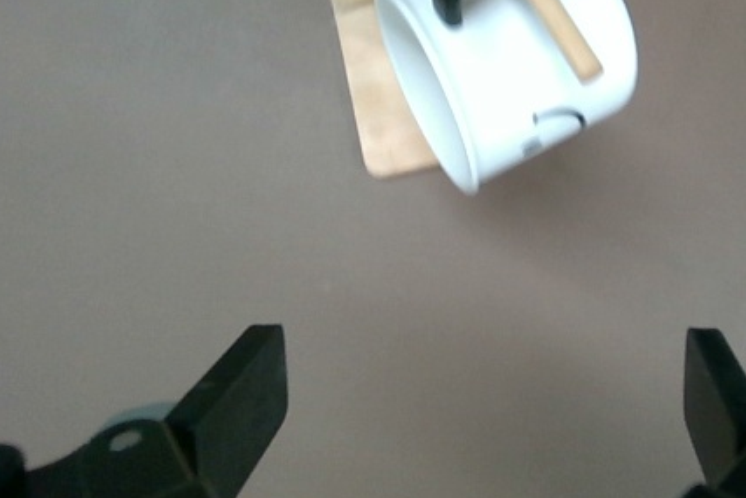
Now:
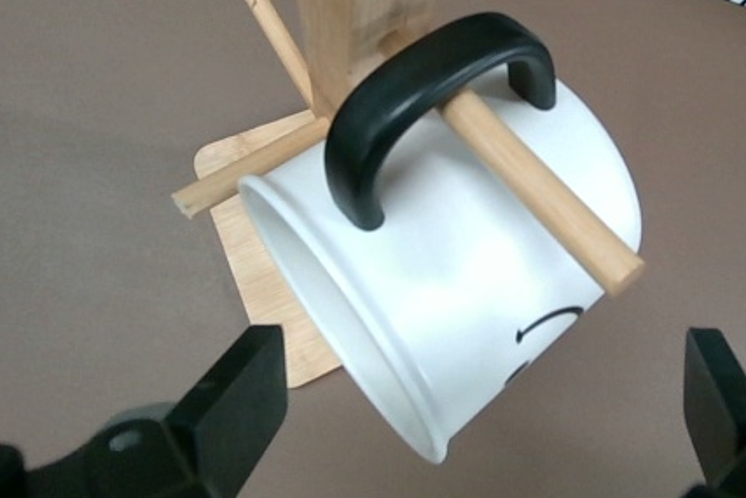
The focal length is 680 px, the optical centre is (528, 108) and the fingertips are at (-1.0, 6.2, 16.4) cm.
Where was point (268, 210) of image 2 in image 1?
[391, 8]
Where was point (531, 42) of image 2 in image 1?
out of view
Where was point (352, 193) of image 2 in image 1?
[445, 4]
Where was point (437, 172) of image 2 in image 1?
[500, 3]
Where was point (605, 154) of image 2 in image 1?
[615, 19]
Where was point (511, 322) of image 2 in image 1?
[530, 107]
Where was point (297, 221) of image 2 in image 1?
[409, 14]
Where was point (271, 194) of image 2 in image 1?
out of view
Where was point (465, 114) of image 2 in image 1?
out of view
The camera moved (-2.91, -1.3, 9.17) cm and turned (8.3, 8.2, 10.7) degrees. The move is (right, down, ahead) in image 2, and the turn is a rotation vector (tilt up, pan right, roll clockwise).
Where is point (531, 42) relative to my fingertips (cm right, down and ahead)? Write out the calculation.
Same point in image 1: out of view, so can't triangulate
Estimated depth ≈ 15.3 cm
Right of the camera = (x − centre x) × depth ÷ focal length = (531 − 528) × 15.3 ÷ 680 = 0.1 cm
Down from the camera = (y − centre y) × depth ÷ focal length = (42 − 108) × 15.3 ÷ 680 = -1.5 cm
From the fingertips = (right, down, depth) − fingertips = (0.1, -1.5, 15.3) − (-1.0, 6.2, 16.4) = (1.1, -7.7, -1.1) cm
Between the fingers? no
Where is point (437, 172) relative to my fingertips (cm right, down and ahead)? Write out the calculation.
Same point in image 1: (500, 3)
Lens distortion: small
Without the rotation = (500, 3) rotated by (-8.3, -8.2, -10.7) degrees = (392, 117)
Disparity in y = 117 − 172 = -55 px
Pixels from centre = 117 − 108 = 9 px
Depth = (focal length × move down − pixels from centre × move ahead) ÷ disparity = (680 × (-1.3) − 9 × 9.17) ÷ (-55) = (-884 − 82.53) ÷ (-55) = -966.53 ÷ (-55) = 17.6 cm
Right of the camera = (x − centre x) × depth ÷ focal length = (437 − 528) × 17.6 ÷ 680 = -2.4 cm
Down from the camera = (y − centre y) × depth ÷ focal length = (172 − 108) × 17.6 ÷ 680 = 1.7 cm
From the fingertips = (right, down, depth) − fingertips = (-2.4, 1.7, 17.6) − (-1.0, 6.2, 16.4) = (-1.4, -4.5, 1.2) cm
Between the fingers? no
